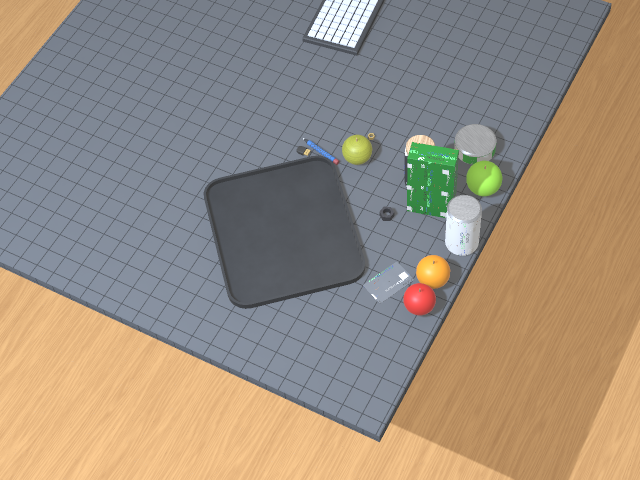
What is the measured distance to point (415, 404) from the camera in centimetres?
310.9

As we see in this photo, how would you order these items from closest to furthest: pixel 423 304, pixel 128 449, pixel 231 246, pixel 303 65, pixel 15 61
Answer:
pixel 423 304 → pixel 231 246 → pixel 303 65 → pixel 128 449 → pixel 15 61

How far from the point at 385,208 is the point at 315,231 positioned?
0.148 metres

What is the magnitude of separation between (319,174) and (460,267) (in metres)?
0.361

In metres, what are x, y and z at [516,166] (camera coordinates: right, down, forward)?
(0.403, -0.151, 2.518)

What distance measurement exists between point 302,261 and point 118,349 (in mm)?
996

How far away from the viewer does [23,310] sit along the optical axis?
10.909 feet

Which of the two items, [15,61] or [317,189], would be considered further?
[15,61]

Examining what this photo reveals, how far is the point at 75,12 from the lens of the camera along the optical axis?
2.823 meters

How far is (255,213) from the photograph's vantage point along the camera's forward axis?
248.6 centimetres

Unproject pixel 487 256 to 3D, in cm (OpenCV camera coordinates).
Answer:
(45.6, 4.5, 333.7)

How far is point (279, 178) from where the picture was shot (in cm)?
253.0

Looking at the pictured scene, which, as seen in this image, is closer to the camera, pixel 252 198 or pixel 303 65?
pixel 252 198

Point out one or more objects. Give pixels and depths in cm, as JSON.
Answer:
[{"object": "can", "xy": [475, 143], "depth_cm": 251.2}, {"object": "tray", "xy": [283, 232], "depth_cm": 245.7}]

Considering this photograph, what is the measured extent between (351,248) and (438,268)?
0.195 m

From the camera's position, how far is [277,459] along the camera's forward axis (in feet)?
10.003

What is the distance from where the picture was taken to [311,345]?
2.318m

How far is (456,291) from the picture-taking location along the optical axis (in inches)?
93.12
